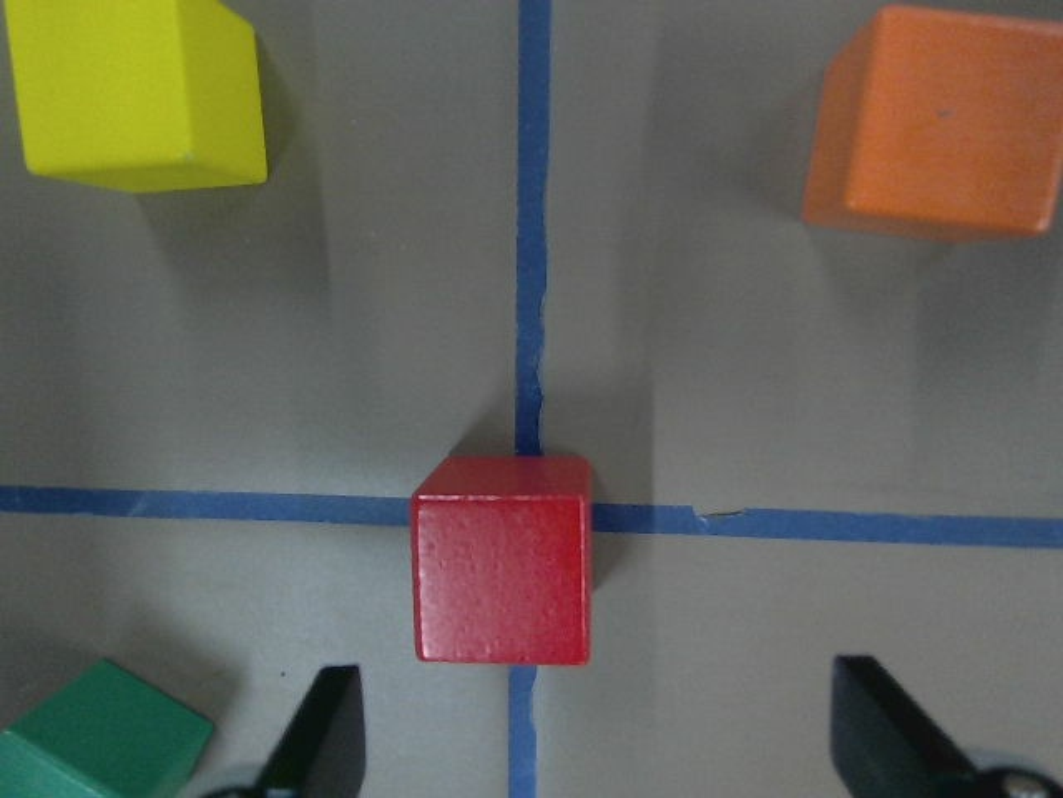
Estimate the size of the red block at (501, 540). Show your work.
True span ≈ 6.2 cm
Opposite edges: (501, 458), (501, 662)
Span in the image = 662 - 458 = 204 px
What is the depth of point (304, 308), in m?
0.254
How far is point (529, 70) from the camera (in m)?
0.237
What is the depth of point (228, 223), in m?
0.252
